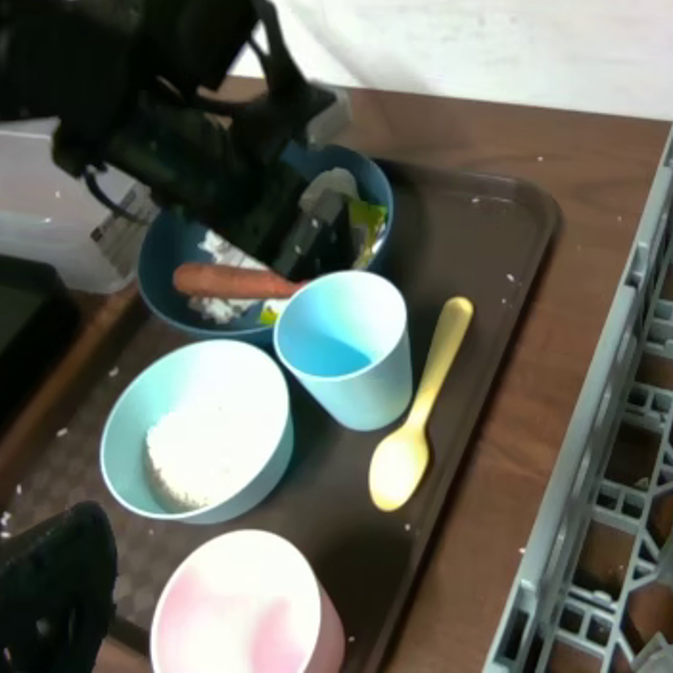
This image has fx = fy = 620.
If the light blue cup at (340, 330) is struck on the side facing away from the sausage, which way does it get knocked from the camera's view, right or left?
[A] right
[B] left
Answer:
[B]
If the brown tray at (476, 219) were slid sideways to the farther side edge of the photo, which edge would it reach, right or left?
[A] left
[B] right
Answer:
[A]
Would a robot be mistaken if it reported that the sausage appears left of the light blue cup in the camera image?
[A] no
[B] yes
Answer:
[A]
